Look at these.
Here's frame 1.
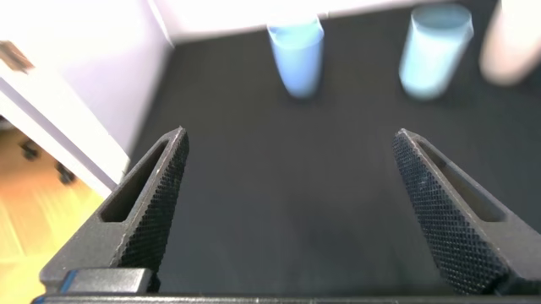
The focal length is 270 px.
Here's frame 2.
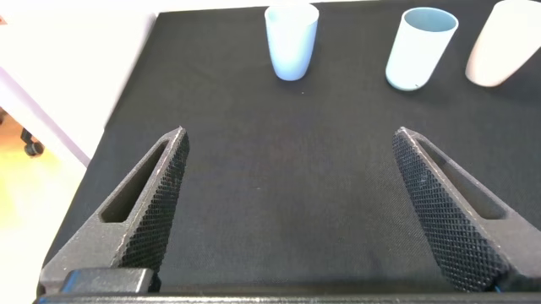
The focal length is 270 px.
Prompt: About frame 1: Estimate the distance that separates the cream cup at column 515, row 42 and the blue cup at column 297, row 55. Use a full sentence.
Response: distance from the cream cup at column 515, row 42 to the blue cup at column 297, row 55 is roughly 11.5 inches

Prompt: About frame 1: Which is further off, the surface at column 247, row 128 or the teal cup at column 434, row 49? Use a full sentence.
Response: Between the surface at column 247, row 128 and the teal cup at column 434, row 49, the more distant from the lens is the surface at column 247, row 128.

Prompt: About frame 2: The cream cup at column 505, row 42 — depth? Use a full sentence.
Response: Along the camera's viewing axis, the cream cup at column 505, row 42 is 14.4 inches out.

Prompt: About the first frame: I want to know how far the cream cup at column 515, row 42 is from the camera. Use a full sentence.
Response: Looking through the camera, the cream cup at column 515, row 42 is about 14.3 inches away.

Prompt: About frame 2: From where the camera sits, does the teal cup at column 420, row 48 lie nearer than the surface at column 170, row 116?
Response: Yes

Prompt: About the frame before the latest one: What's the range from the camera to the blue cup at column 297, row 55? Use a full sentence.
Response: The blue cup at column 297, row 55 sits 15.8 inches from the camera.

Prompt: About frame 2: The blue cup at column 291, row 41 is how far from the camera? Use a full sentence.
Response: In camera coordinates, the blue cup at column 291, row 41 has a depth of 15.5 inches.

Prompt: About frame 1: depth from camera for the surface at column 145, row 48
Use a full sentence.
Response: In camera coordinates, the surface at column 145, row 48 has a depth of 22.6 inches.

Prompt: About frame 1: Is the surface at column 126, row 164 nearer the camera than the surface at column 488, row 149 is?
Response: No

